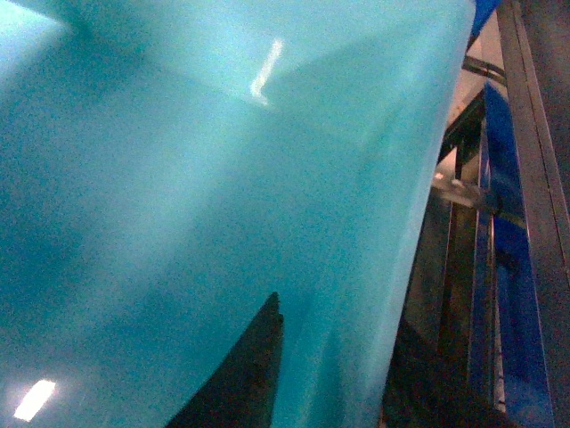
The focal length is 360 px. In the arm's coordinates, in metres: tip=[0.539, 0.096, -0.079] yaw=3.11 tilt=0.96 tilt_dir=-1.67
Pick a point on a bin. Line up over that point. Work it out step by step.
Bin: pixel (179, 178)
Spot straight below the gripper: (298, 328)
Gap right in the picture ≈ -0.060 m
Gap up in the picture ≈ 0.071 m
Picture right, in the arm's axes = (cos(yaw), sin(yaw)) = (cos(3.11), sin(3.11)) = (-1.000, 0.032)
Picture up, in the arm's axes = (-sin(yaw), cos(yaw)) = (-0.032, -1.000)
Move = gap right × picture right + gap up × picture up = -0.060 × (-1.000, 0.032) + 0.071 × (-0.032, -1.000) = (0.058, -0.073) m
Target = tip + move = (0.539, 0.096) + (0.058, -0.073) = (0.597, 0.023) m
Length of the move = √(0.058² + (-0.073)²) = 0.093 m
Lined up to begin with (within 0.02 m)? 0.093 ≥ 0.02, so no
